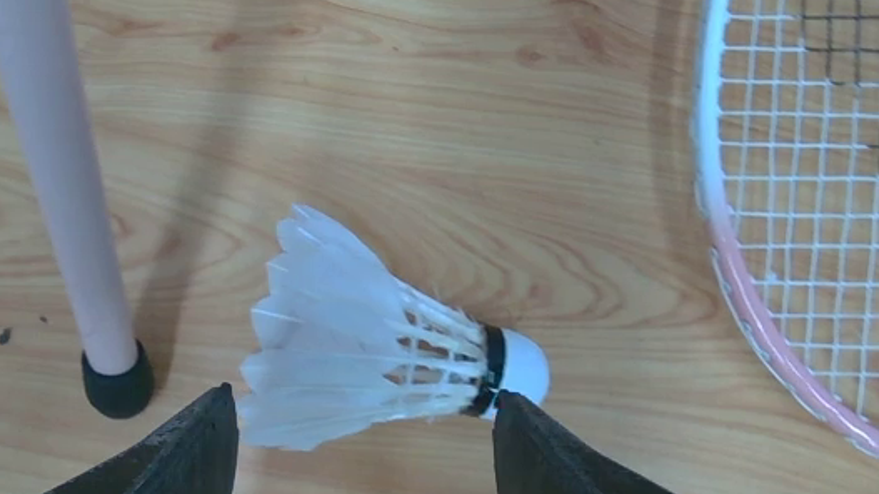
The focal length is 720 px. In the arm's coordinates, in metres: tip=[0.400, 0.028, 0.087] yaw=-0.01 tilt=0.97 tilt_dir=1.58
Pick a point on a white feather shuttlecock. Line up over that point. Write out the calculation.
White feather shuttlecock: at (369, 341)
Going straight down, the gripper lands at: (371, 400)
Offset right in the picture ≈ -0.001 m
Offset up in the picture ≈ 0.016 m
Picture right, in the arm's axes = (cos(yaw), sin(yaw)) = (cos(-0.01), sin(-0.01)) = (1.000, -0.010)
Picture up, in the arm's axes = (-sin(yaw), cos(yaw)) = (0.010, 1.000)
Move = offset right · picture right + offset up · picture up = -0.001 · (1.000, -0.010) + 0.016 · (0.010, 1.000) = (-0.001, 0.016) m
Target = tip + move = (0.400, 0.028) + (-0.001, 0.016) = (0.399, 0.044) m
Length of the move = √((-0.001)² + 0.016²) = 0.016 m
Lined up already (within 0.02 m)? 0.016 < 0.02, so yes
